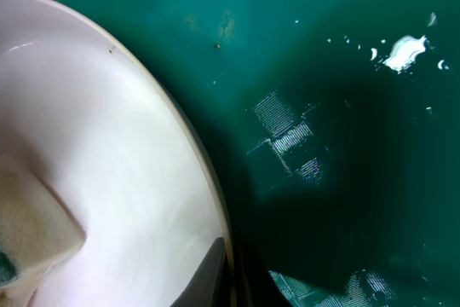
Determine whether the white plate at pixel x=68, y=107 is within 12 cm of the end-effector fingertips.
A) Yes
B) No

A)

